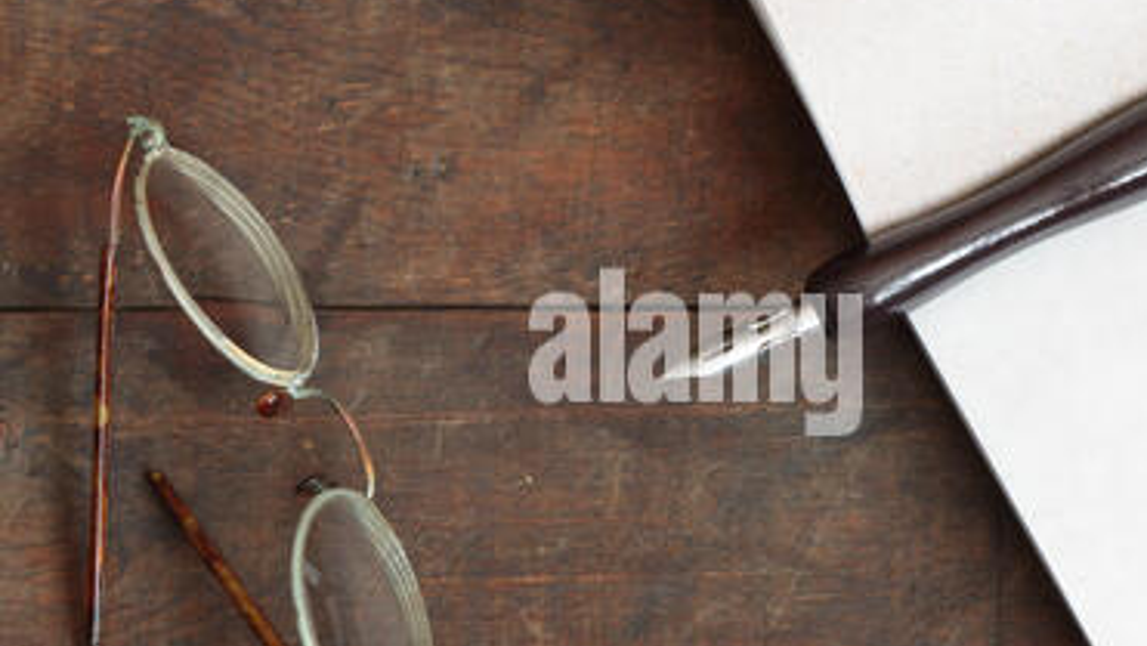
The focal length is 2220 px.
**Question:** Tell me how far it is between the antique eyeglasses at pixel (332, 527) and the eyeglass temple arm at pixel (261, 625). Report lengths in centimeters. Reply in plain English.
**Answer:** In the real scene, the antique eyeglasses at pixel (332, 527) and the eyeglass temple arm at pixel (261, 625) are separated by 2.3 cm, point to point.

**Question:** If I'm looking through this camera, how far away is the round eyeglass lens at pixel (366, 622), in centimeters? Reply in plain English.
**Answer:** Measured from the camera, the round eyeglass lens at pixel (366, 622) is 35.7 cm away.

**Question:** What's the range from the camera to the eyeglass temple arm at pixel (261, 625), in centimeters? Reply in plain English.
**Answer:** Relative to the camera, the eyeglass temple arm at pixel (261, 625) sits at a depth of 36.4 cm.

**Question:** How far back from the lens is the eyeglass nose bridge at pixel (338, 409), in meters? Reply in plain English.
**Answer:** The camera is separated from the eyeglass nose bridge at pixel (338, 409) by 0.365 m.

